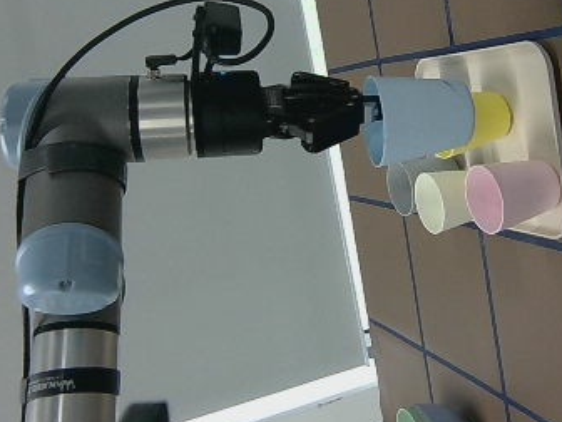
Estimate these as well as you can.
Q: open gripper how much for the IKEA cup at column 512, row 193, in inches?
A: 2.5
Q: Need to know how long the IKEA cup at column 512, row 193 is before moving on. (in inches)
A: 3.9
